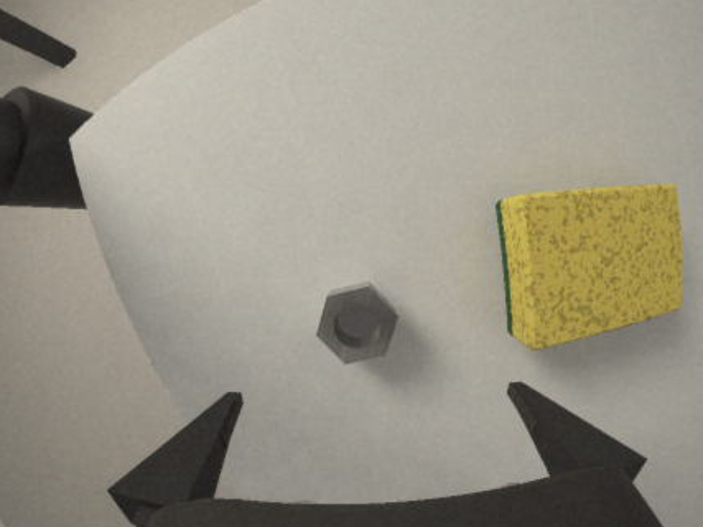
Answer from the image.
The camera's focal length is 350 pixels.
So how much further back is point 279,237 than the sponge at 588,261, then? Report lengths in millimeters. Digits only.
36

Find the distance between the nut at 349,343 and the camera. Report lengths in millimeters. Digits only.
156

The sponge at 588,261 and point 320,410: distance? Report lengths in millimeters. Digits only.
151

Estimate depth: point 320,410. Report lengths in millimeters. Digits only.
172

For point 601,254 and point 423,125, whose distance to the camera is larger?
point 423,125

Say whether point 522,69 is located less than 90mm from the camera that shot this. (Y/N)
N

What's the camera depth reading for point 634,399? Report lengths in millimeters. Digits only.
162

Guess how far point 474,65 is from the lens. Report lengths in millimeters. Digits only.
153

